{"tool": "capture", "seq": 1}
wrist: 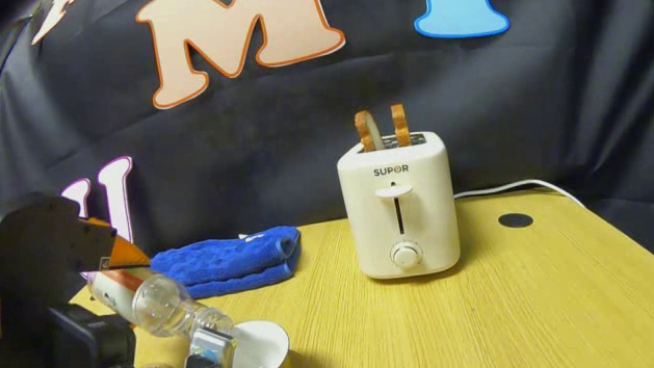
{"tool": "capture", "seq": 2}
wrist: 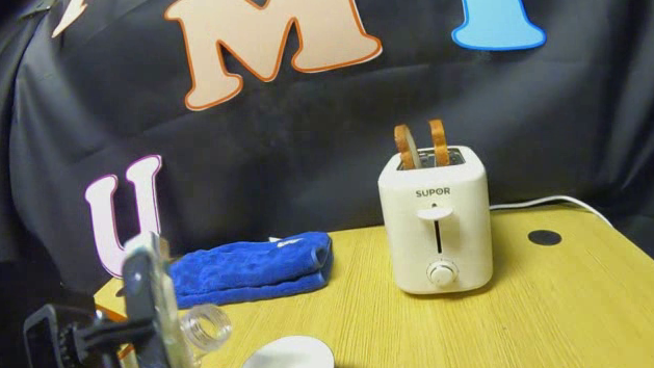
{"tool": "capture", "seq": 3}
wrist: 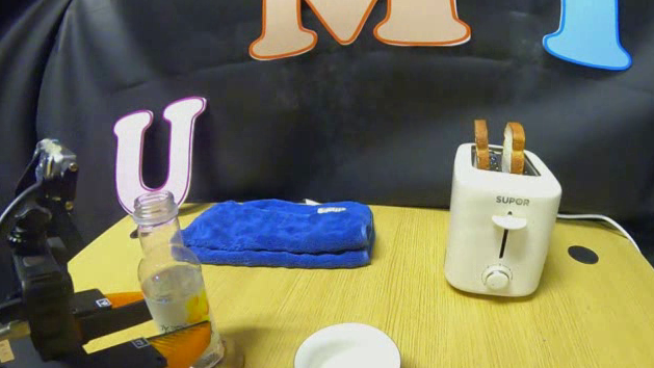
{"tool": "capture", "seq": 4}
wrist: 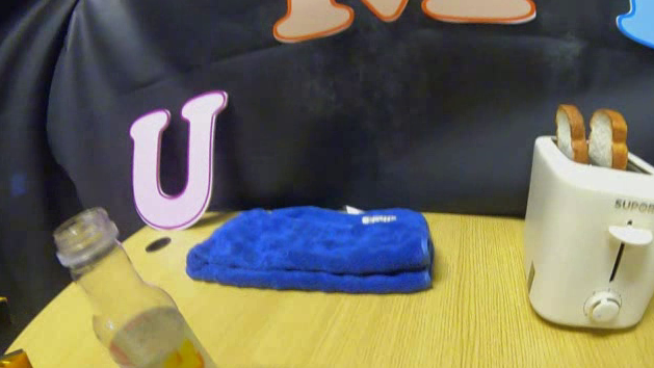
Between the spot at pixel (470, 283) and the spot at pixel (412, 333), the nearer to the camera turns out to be the spot at pixel (412, 333).
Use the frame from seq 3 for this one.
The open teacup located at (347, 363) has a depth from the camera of 24 cm.
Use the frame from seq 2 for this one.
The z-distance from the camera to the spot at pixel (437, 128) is 42 cm.
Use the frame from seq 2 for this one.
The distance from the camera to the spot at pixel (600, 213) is 47 cm.
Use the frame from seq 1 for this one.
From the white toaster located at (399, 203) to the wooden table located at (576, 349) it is 24 cm.
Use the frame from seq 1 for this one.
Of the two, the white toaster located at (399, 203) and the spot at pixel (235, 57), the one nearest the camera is the white toaster located at (399, 203).
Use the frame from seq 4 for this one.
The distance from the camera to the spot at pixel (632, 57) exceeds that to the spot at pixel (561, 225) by 8 cm.
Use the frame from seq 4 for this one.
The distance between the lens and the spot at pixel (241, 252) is 44 cm.
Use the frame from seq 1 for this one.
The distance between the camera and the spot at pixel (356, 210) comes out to 37 cm.
